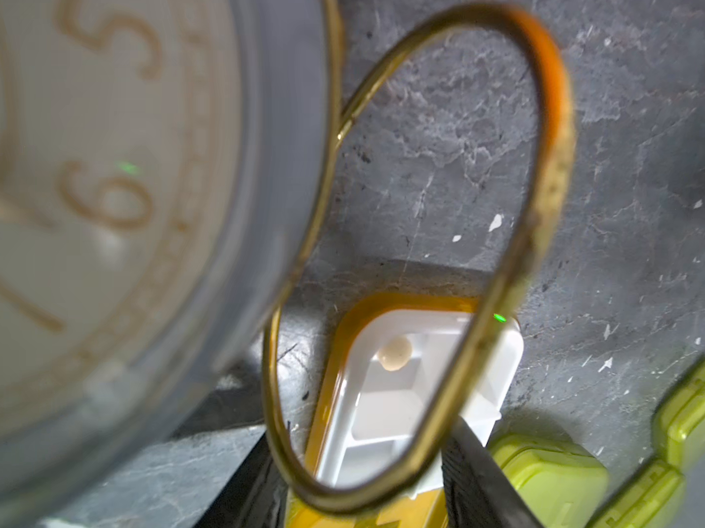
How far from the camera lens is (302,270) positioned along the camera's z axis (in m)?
0.088

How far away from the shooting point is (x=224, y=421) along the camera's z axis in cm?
9.5

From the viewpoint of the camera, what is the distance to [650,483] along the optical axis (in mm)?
260

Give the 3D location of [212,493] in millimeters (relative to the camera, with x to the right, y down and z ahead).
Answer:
(-42, 64, 103)

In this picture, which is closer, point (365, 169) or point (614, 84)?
point (365, 169)

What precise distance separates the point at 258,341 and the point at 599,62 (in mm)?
133

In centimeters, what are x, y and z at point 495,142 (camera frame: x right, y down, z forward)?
(4.3, -3.5, 9.8)

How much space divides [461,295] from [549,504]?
0.117 meters

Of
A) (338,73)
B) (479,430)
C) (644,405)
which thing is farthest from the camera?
(644,405)

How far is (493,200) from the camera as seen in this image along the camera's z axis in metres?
0.105

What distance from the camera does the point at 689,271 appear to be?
18.1cm

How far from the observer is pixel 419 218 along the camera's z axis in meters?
0.097

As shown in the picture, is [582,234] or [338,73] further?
[582,234]

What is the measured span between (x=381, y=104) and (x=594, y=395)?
0.651 ft

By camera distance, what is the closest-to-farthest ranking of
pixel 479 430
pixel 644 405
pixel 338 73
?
pixel 338 73, pixel 479 430, pixel 644 405

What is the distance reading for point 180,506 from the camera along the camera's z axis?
0.100 metres

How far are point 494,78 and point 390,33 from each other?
0.113 ft

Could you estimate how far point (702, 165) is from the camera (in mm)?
149

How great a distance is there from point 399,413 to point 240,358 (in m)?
0.059

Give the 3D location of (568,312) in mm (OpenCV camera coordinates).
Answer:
(97, 20, 146)

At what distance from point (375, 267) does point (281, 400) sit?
4.6 cm

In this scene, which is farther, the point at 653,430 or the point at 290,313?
the point at 653,430

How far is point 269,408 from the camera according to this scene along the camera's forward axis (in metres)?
0.094
